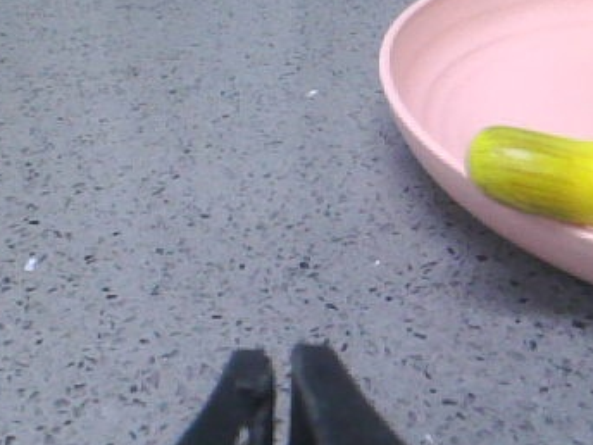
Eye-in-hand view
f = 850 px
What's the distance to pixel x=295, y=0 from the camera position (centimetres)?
approx. 36.2 cm

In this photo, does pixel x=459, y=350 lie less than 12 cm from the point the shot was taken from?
nope

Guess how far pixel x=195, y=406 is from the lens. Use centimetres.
approx. 17.4 cm

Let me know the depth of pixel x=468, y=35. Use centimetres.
approx. 29.5 cm

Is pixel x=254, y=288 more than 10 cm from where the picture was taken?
yep

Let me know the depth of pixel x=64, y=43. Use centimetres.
approx. 32.2 cm

